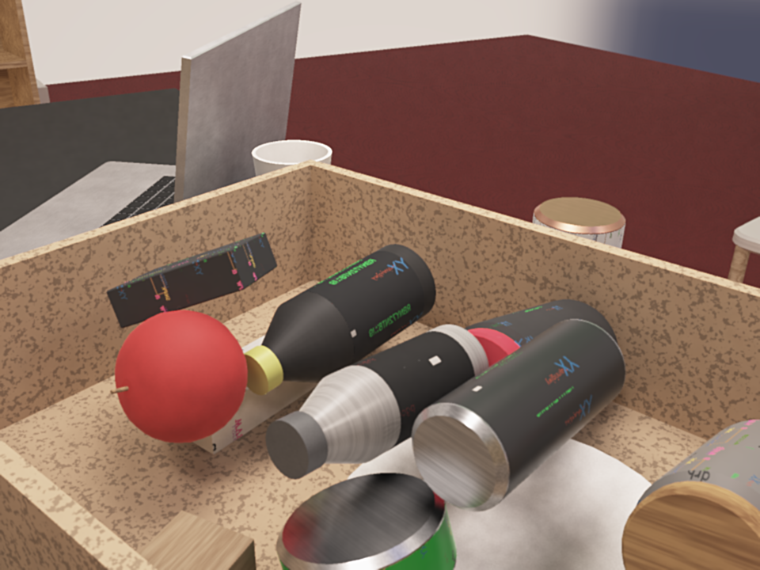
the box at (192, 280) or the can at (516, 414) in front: The can
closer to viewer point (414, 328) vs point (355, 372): Point (355, 372)
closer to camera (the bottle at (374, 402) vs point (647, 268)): The bottle at (374, 402)
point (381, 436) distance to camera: 38.8 centimeters
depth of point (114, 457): 51.8 centimeters
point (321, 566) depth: 34.6 centimeters
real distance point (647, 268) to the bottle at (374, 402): 24.4 centimeters
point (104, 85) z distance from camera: 458.4 centimeters
